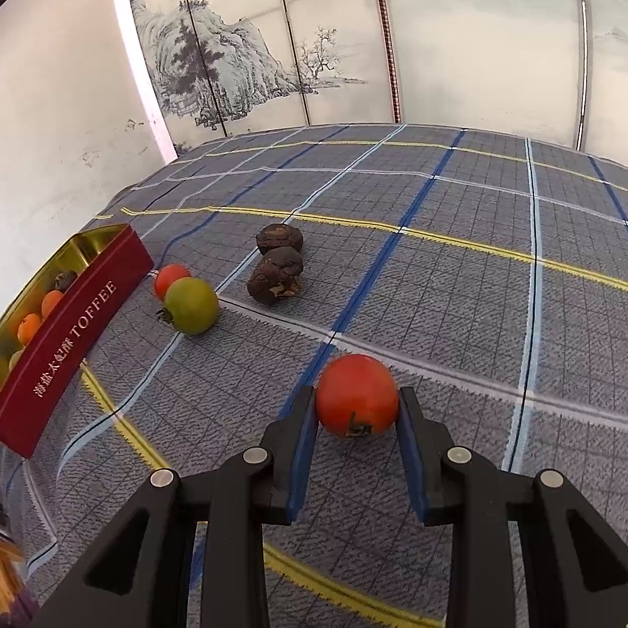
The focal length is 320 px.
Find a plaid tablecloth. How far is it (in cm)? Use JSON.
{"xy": [512, 286], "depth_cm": 17.9}
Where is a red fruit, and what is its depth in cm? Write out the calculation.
Pixel: (357, 394)
Endpoints: (316, 395), (397, 395)
Size in the image = 397 - 316 = 81 px
Physical size ≈ 2.9 cm
Distance from the camera = focal length · physical size / size in the image = 320 · 2.9 / 81 = 11.5 cm
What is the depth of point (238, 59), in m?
0.918
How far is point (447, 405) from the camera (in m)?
0.135
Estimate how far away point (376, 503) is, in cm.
11.0
